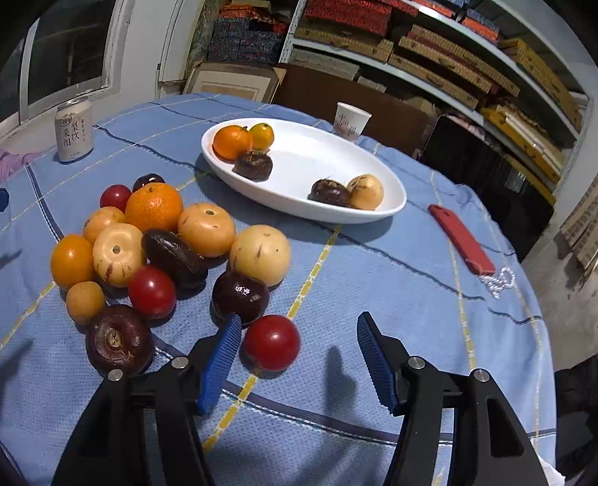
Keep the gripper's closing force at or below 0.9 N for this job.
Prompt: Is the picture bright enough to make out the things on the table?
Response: Yes, the table is well lit.

Prompt: Give me the depth of the red tomato at column 271, row 342. Use inches.
Response: Roughly 4.2 in.

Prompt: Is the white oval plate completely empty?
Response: No, it has items on it.

Prompt: For this image, determine the depth of pixel column 496, row 296. Use inches.
Response: Close to 8.9 in.

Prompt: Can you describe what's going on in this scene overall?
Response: A two-fingered gripper with blue tips is reaching over a table covered with a blue cloth. A pile of round red, orange, tan and dark brown produce sits on the left, with a white oval plate holding a few more pieces behind it. A can, a paper cup and a red-handled object are also on the table, and shelves stacked with boxes stand in the background.

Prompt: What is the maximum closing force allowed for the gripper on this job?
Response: The maximum closing force is 0.9 N.

Prompt: Can you measure the red tomato at column 271, row 342 to pixel column 496, row 296? Use inches.
Response: The distance is about 11.9 in.

Prompt: What distance separates pixel column 448, row 298 from pixel column 316, row 187? Use inches.
Response: It's about 6.9 in.

